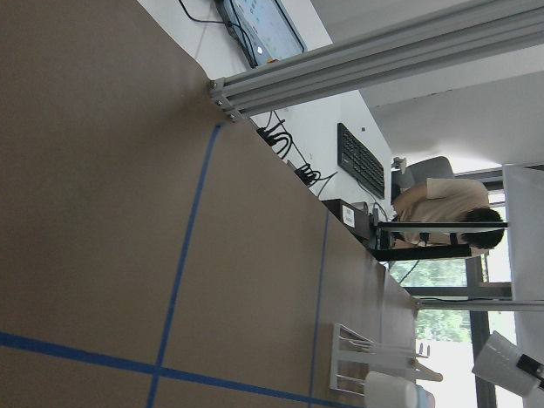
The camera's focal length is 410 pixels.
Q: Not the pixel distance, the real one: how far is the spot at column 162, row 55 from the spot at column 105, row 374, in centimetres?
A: about 38.5 centimeters
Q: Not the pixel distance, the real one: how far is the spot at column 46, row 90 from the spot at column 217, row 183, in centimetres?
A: about 26.1 centimeters
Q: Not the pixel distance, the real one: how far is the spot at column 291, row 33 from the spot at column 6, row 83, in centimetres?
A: about 80.6 centimeters
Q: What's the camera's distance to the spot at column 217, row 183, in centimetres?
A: about 59.6 centimeters
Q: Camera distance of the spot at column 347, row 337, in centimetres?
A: about 93.1 centimeters
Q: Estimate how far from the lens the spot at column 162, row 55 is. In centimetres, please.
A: about 52.6 centimeters
